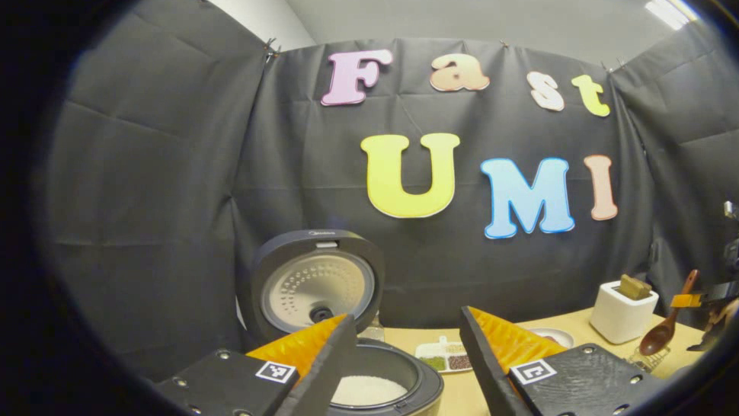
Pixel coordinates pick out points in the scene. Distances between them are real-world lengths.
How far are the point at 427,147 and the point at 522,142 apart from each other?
382mm

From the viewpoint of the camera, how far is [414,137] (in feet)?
2.783

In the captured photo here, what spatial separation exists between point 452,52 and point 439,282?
1147 mm

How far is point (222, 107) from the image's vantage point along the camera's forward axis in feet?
2.703

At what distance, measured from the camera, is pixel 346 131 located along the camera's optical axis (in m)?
0.899

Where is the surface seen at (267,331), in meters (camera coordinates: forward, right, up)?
(0.351, -0.187, -0.244)

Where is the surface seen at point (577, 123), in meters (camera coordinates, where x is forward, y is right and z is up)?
(0.715, 0.905, 0.417)

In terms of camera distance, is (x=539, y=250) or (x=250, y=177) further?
(x=250, y=177)

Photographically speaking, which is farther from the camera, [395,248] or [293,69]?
[293,69]

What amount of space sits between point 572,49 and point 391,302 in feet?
11.093

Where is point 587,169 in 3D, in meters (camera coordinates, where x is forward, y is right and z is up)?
(0.690, 0.884, 0.168)

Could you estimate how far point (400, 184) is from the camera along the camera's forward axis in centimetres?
82.5

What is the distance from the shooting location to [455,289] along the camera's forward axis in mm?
771

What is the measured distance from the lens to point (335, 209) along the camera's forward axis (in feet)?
2.831

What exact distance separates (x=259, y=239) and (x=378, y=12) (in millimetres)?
2805

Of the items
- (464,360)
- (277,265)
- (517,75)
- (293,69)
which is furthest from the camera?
(293,69)

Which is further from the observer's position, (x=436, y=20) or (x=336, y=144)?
(x=436, y=20)

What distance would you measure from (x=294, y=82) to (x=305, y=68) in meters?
0.106

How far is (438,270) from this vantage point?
31.05 inches

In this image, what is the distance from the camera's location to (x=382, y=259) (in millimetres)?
430

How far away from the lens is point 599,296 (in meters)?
0.428

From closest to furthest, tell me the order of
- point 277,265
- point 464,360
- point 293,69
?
point 277,265, point 464,360, point 293,69

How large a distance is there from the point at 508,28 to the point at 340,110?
2.471 metres
